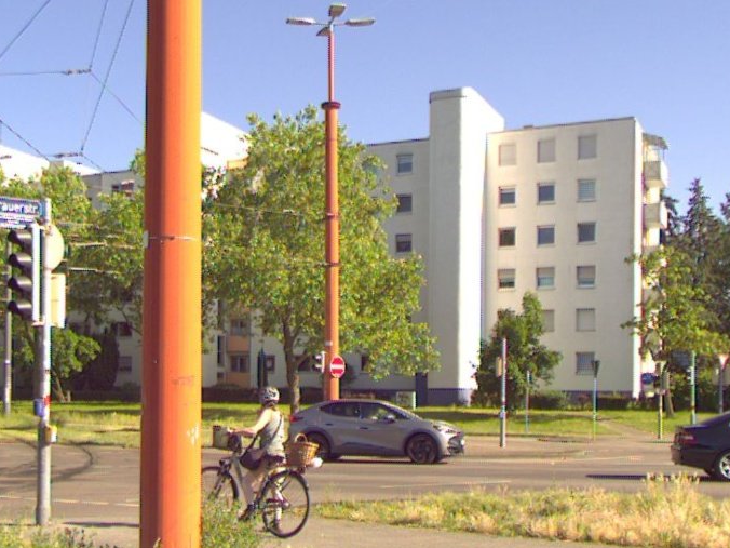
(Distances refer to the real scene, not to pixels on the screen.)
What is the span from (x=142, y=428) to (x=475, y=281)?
6828cm

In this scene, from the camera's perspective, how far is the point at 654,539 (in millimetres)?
11382

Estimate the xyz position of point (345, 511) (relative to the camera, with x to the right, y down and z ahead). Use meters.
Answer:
(-0.26, 2.87, 13.24)

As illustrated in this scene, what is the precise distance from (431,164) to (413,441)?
4808 cm

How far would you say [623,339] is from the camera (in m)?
72.0

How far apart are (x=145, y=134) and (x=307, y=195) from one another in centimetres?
4672

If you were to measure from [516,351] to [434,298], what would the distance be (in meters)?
11.2

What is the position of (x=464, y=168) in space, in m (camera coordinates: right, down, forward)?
(6.44, -6.65, 73.27)

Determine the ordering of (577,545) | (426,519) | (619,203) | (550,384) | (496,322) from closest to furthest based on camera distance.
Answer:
(577,545) < (426,519) < (496,322) < (550,384) < (619,203)

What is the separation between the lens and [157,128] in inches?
299

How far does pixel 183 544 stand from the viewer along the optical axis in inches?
293

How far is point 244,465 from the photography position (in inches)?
472

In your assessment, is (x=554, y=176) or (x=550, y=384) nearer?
(x=550, y=384)

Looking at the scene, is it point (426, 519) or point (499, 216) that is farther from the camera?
point (499, 216)

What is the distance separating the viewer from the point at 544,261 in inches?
2932

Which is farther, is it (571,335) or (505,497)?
(571,335)

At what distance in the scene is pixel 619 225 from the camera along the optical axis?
239 ft

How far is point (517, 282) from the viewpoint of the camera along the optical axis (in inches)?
2947

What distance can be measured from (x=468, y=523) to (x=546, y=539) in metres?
1.56

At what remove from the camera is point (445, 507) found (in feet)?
43.7

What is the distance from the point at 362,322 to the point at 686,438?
3376 centimetres

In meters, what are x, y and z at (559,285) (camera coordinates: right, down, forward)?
(12.84, 0.93, 73.84)

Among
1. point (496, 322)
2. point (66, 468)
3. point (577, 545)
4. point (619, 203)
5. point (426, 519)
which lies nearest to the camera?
point (577, 545)
